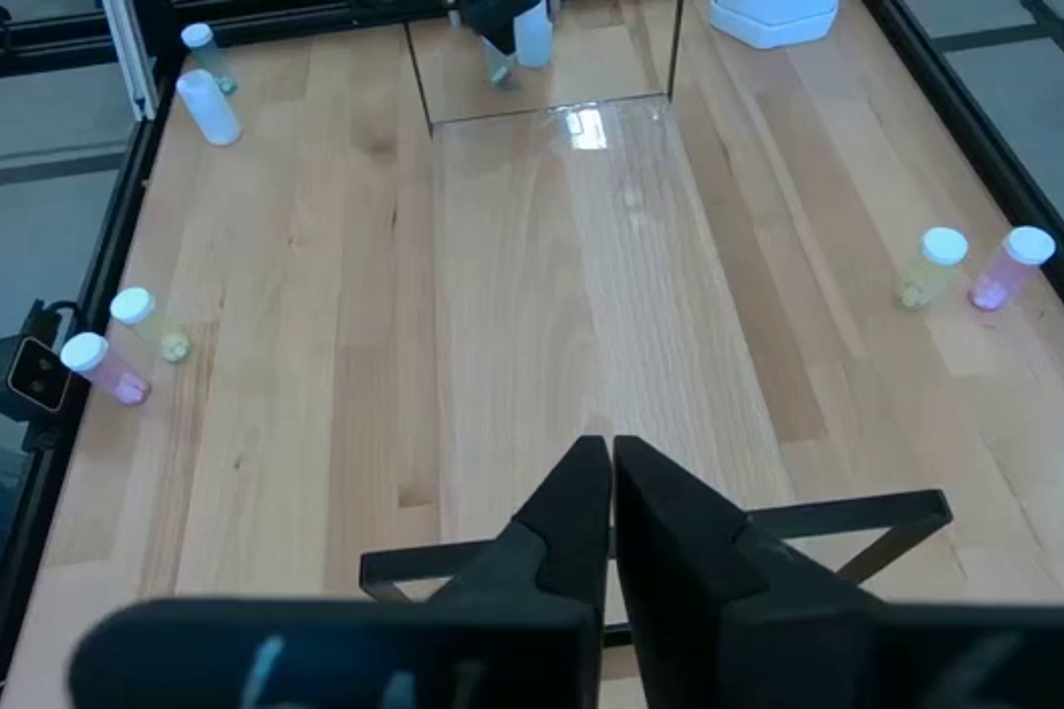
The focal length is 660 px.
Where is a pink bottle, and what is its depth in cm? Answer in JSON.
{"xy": [89, 359], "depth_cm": 42.7}
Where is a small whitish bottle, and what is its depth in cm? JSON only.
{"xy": [134, 311], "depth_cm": 44.4}
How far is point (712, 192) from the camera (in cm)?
54.2
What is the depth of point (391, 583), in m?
0.22
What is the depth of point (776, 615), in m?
0.05
